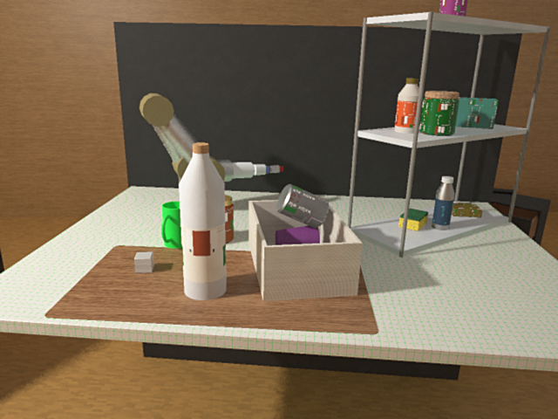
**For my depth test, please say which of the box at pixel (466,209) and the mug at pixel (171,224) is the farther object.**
The box

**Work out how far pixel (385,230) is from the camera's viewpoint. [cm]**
About 125.2 centimetres

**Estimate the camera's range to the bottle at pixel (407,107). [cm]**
About 113.7 centimetres

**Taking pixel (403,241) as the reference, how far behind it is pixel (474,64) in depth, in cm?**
About 33.8 centimetres

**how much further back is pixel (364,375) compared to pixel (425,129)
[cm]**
About 70.5 centimetres

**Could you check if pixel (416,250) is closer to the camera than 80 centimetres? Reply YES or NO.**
NO

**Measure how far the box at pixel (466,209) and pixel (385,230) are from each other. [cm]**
About 31.5 centimetres

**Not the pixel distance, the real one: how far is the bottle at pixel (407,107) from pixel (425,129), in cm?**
About 7.2 centimetres

